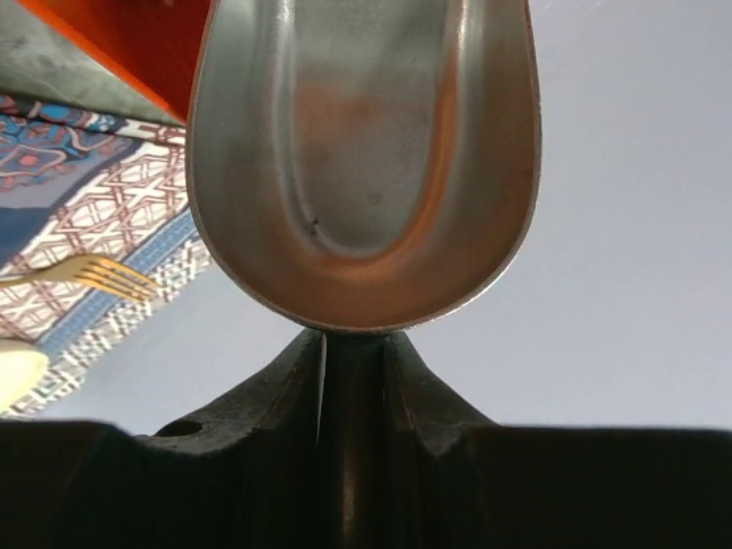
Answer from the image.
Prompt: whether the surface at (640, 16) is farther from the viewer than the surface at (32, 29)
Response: yes

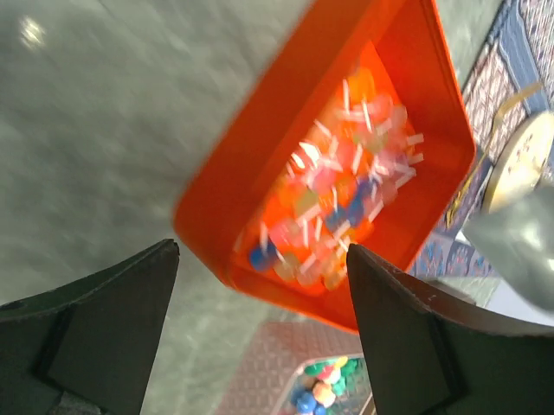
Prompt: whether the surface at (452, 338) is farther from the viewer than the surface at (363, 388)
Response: no

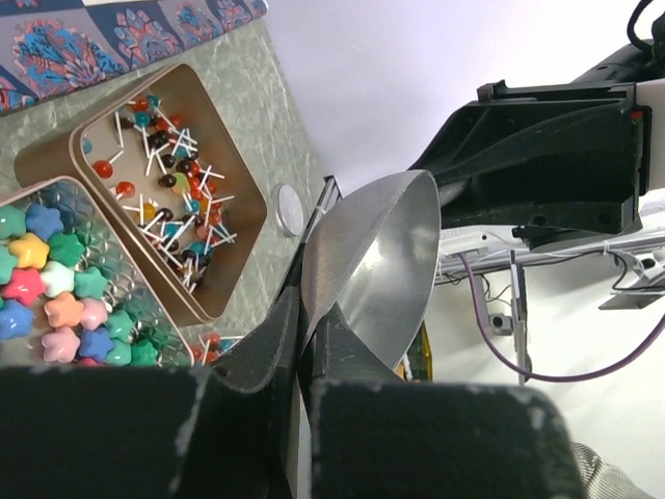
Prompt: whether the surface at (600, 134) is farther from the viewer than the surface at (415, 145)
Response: no

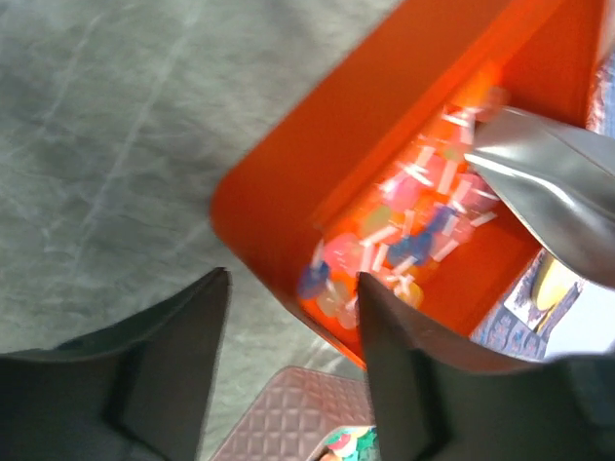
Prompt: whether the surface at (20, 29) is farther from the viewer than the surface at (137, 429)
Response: yes

